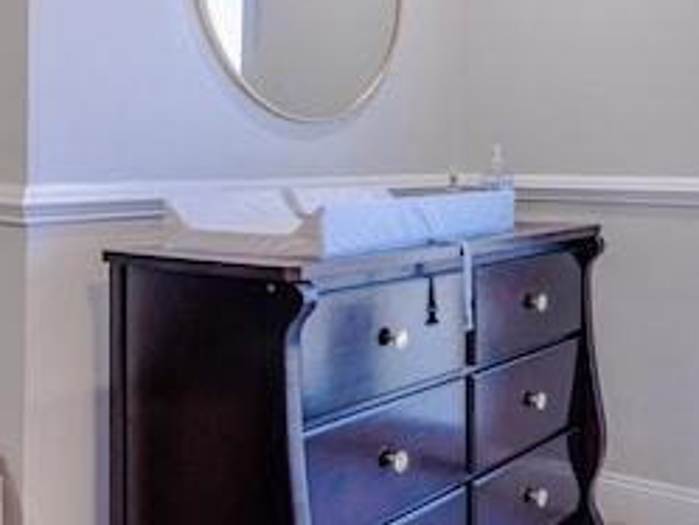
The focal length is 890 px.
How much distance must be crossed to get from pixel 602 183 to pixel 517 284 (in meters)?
0.63

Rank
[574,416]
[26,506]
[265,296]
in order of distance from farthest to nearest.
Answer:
1. [574,416]
2. [26,506]
3. [265,296]

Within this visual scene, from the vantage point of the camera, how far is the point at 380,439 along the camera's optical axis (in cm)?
179

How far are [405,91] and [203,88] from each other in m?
0.80

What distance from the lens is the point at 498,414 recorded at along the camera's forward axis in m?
2.11

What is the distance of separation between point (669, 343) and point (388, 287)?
3.77 feet

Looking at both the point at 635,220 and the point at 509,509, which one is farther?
the point at 635,220

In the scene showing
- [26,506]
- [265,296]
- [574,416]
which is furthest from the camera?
[574,416]

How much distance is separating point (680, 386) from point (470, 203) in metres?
0.97

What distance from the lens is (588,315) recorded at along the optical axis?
2.41 metres

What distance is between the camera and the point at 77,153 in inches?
73.4

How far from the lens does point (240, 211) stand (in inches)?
81.2

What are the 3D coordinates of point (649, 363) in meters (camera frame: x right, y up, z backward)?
(0.88, -0.29, -2.58)

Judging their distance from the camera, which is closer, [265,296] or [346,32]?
[265,296]

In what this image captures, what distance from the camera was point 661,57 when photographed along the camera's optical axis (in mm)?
2438

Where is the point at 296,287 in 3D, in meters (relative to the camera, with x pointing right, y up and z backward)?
(-0.09, -0.04, -1.53)

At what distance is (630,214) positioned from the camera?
256cm

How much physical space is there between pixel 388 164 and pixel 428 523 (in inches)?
43.2

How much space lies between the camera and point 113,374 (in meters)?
1.87

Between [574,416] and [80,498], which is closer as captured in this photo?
[80,498]

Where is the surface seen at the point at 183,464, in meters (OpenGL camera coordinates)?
(-0.30, -0.37, -1.77)

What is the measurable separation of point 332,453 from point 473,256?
533 millimetres

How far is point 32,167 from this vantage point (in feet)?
5.89
